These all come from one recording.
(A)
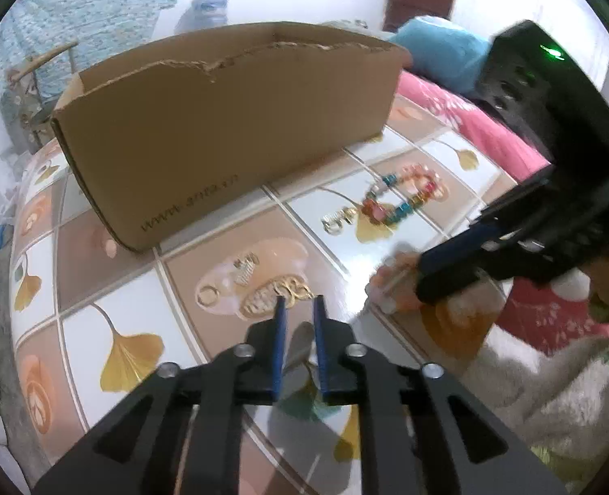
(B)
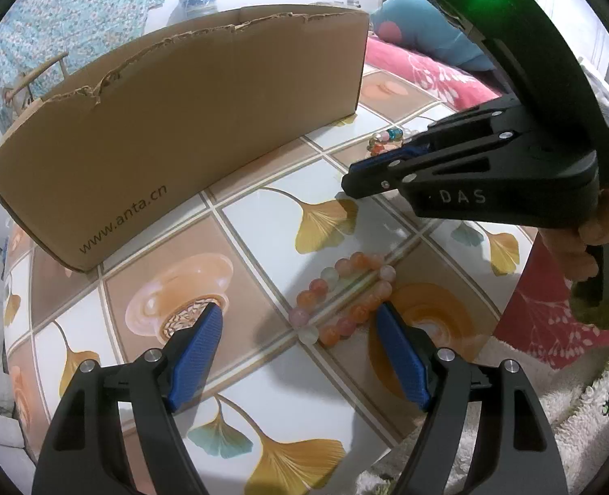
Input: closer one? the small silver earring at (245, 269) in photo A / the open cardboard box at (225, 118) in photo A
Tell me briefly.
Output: Closer: the open cardboard box
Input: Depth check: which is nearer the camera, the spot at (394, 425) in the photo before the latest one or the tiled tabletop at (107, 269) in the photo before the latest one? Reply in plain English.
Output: Going with the spot at (394, 425) in the photo before the latest one.
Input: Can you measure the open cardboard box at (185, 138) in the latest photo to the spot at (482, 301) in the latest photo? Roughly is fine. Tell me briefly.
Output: Approximately 213 millimetres.
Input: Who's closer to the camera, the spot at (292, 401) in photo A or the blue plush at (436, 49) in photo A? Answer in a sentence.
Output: That's the spot at (292, 401) in photo A.
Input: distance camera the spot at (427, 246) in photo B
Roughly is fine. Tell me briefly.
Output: 149 millimetres.
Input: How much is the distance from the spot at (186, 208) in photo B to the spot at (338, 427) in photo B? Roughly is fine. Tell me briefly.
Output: 165 millimetres
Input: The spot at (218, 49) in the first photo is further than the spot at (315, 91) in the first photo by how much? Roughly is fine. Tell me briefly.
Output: Close to 91 millimetres.
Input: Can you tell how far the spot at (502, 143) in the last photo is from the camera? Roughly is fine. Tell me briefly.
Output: Roughly 73 millimetres.
